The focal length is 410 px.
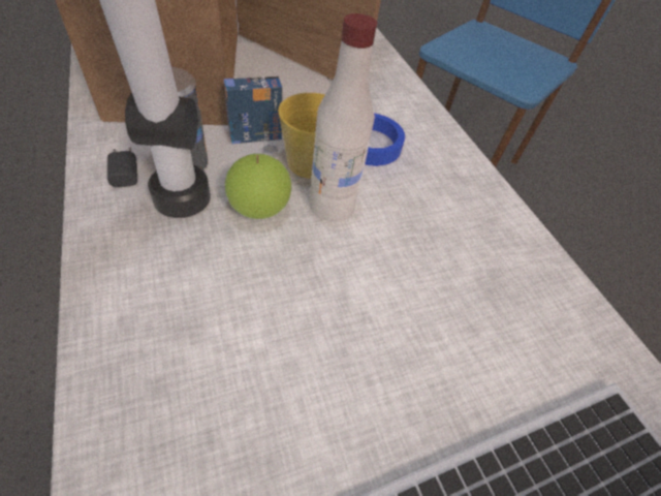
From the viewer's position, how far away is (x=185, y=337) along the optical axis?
40.9 centimetres

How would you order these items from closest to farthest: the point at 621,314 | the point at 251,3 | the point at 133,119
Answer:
the point at 133,119
the point at 251,3
the point at 621,314

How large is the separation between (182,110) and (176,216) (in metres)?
0.14

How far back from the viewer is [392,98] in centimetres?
72.0

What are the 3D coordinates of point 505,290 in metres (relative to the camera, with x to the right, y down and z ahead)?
(0.205, 0.050, 0.487)

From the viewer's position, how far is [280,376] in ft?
1.30

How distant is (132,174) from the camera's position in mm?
511

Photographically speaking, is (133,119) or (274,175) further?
(274,175)

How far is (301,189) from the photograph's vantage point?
0.56 meters

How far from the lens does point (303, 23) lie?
0.69 metres

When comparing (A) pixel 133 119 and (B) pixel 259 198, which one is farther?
(B) pixel 259 198

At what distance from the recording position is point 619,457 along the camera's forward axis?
0.36 metres

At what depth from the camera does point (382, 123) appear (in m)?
0.64

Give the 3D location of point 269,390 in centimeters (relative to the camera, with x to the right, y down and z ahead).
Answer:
(-5.7, 13.2, 38.6)

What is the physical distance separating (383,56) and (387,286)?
54.1cm

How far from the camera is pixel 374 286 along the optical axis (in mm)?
471

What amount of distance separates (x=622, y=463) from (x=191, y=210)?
0.50 m

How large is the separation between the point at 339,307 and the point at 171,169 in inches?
9.34

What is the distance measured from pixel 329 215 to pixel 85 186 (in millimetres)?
308

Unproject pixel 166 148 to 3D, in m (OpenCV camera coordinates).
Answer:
(-0.171, -0.104, 0.433)

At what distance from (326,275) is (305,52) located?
0.46 m

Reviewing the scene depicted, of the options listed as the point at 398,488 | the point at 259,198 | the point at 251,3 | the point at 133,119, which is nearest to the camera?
the point at 398,488

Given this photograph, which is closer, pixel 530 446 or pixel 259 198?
pixel 530 446
